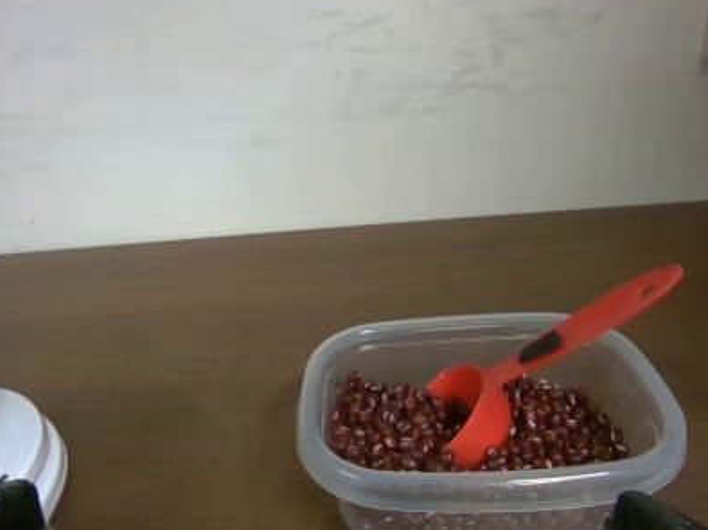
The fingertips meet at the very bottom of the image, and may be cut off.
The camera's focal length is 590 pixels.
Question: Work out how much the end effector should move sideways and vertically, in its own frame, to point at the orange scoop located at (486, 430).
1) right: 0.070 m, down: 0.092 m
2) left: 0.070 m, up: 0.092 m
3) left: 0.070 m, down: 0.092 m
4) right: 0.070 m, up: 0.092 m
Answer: 1) right: 0.070 m, down: 0.092 m

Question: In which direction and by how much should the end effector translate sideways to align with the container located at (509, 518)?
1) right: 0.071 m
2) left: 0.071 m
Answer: 1) right: 0.071 m

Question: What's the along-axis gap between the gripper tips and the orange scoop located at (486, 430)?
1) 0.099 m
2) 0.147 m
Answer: 2) 0.147 m

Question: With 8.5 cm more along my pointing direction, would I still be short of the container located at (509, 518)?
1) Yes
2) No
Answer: 1) Yes

